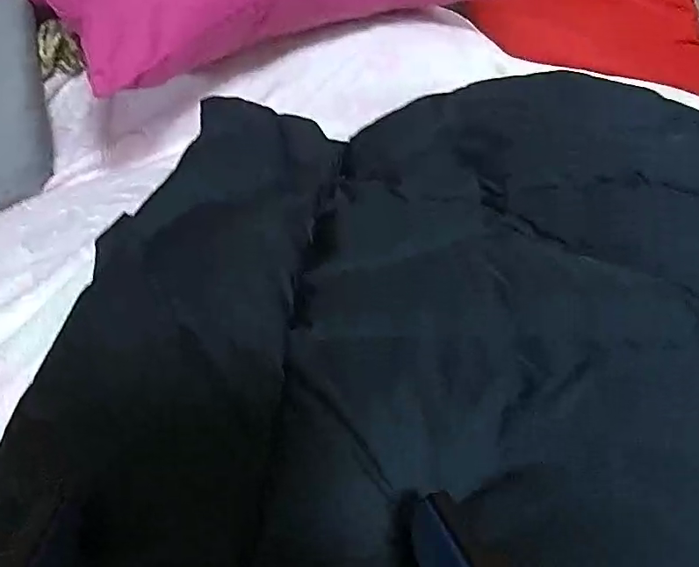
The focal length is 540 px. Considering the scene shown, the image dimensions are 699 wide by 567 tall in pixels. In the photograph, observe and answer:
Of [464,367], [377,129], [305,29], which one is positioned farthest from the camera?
[305,29]

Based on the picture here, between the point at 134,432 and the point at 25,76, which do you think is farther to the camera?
the point at 25,76

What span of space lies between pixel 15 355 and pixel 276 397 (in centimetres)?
16.4

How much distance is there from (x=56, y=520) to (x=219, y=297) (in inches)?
3.24

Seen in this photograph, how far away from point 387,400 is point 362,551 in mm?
37

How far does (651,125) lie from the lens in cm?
21.9

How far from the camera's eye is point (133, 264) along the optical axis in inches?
6.57

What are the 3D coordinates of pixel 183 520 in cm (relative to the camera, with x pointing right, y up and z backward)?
(-3.4, -5.1, -10.4)

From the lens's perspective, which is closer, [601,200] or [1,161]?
[601,200]

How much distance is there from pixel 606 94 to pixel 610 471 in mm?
192

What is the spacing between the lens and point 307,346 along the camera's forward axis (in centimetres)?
14.4

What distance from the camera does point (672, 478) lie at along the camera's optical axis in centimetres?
10.4

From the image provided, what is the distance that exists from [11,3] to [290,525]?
0.550 m

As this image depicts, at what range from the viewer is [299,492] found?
0.371 ft

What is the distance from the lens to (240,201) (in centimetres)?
19.2

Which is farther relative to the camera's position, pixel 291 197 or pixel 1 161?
pixel 1 161

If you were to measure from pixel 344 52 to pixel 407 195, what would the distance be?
288 mm

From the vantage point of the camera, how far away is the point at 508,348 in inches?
5.39

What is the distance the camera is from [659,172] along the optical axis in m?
0.201

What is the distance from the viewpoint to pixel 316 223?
0.642 feet

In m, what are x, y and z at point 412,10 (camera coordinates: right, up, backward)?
(0.071, 0.265, -0.477)

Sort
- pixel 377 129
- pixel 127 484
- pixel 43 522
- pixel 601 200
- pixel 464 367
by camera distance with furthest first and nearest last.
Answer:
pixel 377 129
pixel 601 200
pixel 464 367
pixel 127 484
pixel 43 522

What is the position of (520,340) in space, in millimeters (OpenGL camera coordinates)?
(46, -14, -139)
